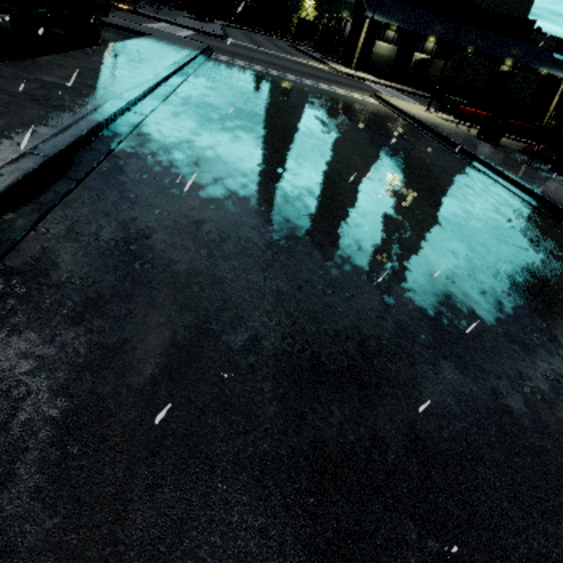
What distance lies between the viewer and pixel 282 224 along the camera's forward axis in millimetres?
7706

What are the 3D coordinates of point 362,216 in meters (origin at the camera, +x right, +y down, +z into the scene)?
(1.45, -1.17, 9.20)

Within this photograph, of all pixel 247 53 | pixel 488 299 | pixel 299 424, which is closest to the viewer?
pixel 299 424

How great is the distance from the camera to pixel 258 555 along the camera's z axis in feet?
9.39

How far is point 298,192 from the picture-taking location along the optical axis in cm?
945

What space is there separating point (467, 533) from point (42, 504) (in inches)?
105

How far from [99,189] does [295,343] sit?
3824mm

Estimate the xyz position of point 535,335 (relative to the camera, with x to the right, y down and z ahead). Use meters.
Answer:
(3.25, 0.68, 6.62)

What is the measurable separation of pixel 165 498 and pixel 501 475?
8.58 ft

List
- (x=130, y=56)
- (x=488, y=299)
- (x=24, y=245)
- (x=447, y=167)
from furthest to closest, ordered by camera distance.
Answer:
(x=130, y=56) → (x=447, y=167) → (x=488, y=299) → (x=24, y=245)

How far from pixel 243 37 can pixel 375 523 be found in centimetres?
6912

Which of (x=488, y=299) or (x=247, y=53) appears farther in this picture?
(x=247, y=53)

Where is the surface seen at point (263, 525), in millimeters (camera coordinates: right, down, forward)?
(-109, 1447, 3043)

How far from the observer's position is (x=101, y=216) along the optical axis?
6.22 meters

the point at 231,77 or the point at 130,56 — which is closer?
the point at 130,56

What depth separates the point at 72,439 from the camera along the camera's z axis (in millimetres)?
3206

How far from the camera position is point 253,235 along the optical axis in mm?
7000

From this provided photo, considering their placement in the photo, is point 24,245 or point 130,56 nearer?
point 24,245

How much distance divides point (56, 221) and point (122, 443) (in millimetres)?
3404

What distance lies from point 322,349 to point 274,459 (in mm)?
1585

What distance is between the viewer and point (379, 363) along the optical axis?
499cm

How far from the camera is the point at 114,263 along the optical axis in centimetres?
530

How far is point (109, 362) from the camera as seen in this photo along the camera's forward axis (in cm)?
393
